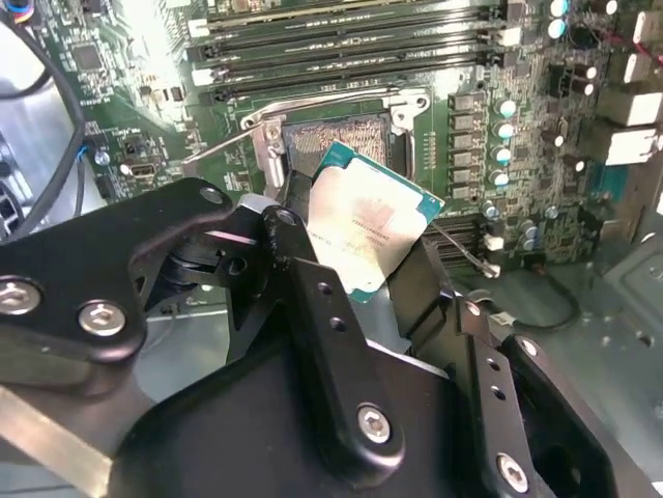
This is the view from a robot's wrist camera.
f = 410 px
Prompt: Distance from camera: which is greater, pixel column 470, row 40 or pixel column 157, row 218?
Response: Pixel column 470, row 40.

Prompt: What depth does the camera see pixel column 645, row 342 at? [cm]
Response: 19.6 cm.

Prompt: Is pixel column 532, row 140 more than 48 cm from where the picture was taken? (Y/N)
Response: N.

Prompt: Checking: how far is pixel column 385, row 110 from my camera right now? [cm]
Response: 22.4 cm.

